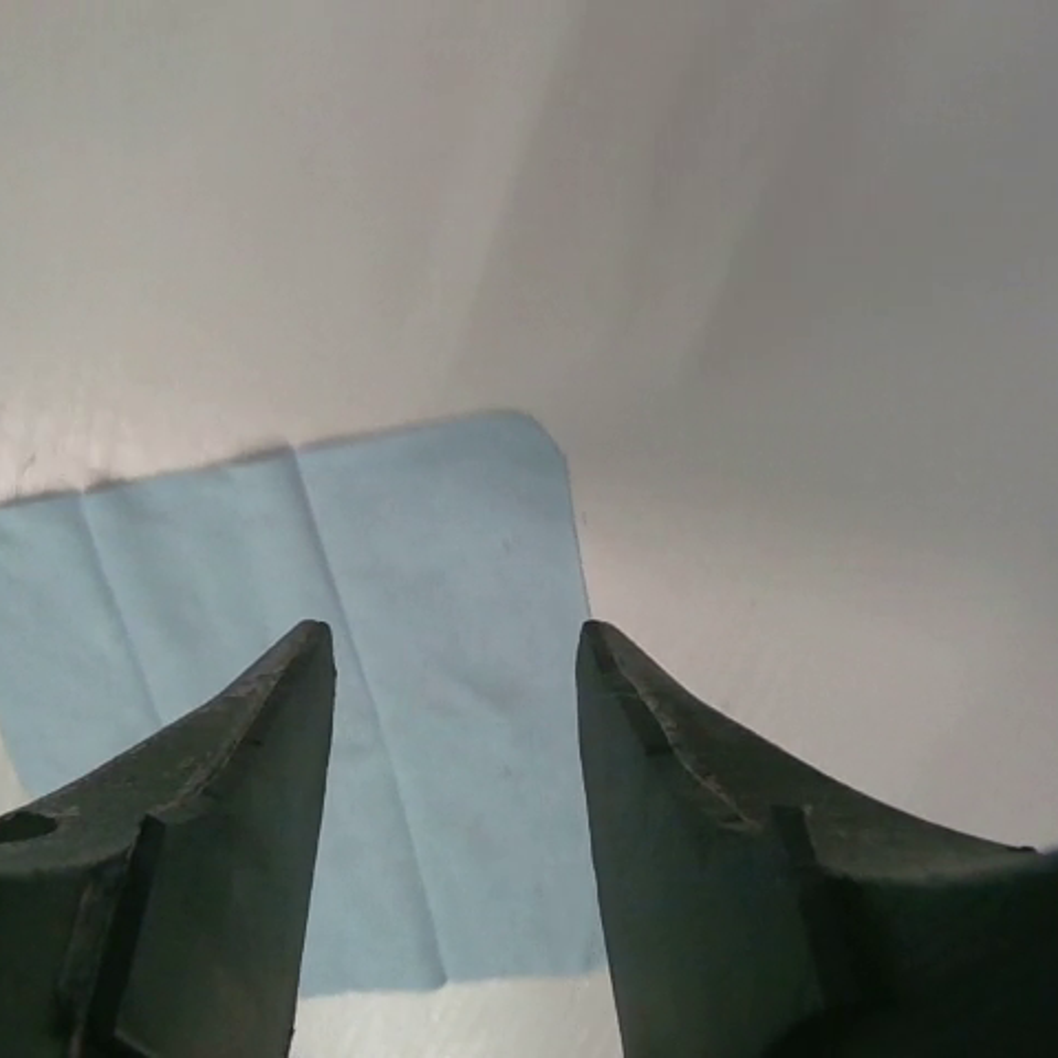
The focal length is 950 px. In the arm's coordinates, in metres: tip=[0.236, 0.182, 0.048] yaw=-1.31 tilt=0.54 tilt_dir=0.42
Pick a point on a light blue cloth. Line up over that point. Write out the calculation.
Light blue cloth: at (128, 589)
Going straight down, the gripper lands at: (475, 537)
Gap right in the picture ≈ -0.073 m
Gap up in the picture ≈ -0.015 m
Picture right, in the arm's axes = (cos(yaw), sin(yaw)) = (cos(-1.31), sin(-1.31)) = (0.258, -0.966)
Picture up, in the arm's axes = (-sin(yaw), cos(yaw)) = (0.966, 0.258)
Move = gap right × picture right + gap up × picture up = -0.073 × (0.258, -0.966) + (-0.015) × (0.966, 0.258) = (-0.033, 0.067) m
Target = tip + move = (0.236, 0.182) + (-0.033, 0.067) = (0.203, 0.249) m
Distance to move = √((-0.033)² + 0.067²) = 0.075 m
Lined up before the move (within 0.02 m)? 0.075 ≥ 0.02, so no
